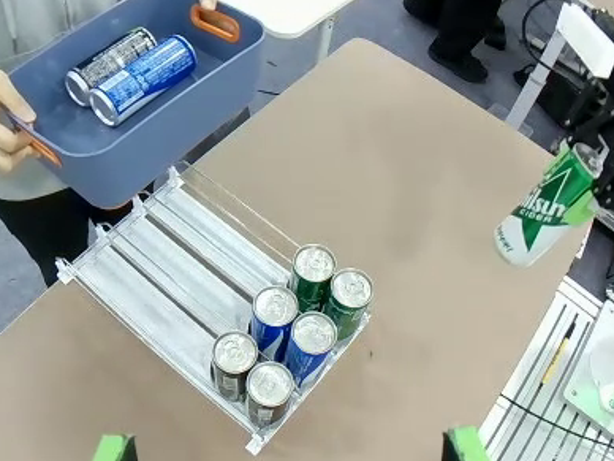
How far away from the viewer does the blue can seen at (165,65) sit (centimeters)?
roughly 65.8 cm
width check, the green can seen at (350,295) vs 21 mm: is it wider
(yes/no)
yes
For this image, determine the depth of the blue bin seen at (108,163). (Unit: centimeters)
roughly 56.1 cm
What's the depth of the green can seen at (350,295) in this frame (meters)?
roughly 0.662 m
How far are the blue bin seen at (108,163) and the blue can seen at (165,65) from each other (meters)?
roughly 0.173 m
